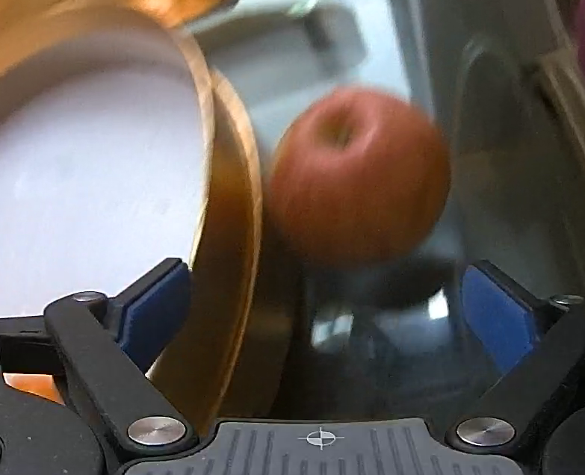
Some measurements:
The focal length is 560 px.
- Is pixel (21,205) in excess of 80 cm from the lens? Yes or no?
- no
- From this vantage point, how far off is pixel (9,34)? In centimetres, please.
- 36.2 cm
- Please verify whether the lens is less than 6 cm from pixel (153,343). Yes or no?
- no
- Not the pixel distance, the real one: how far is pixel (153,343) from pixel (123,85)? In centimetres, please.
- 27.9 cm
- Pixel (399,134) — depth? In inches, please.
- 8.2 in
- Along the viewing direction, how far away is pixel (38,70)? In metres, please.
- 0.374 m
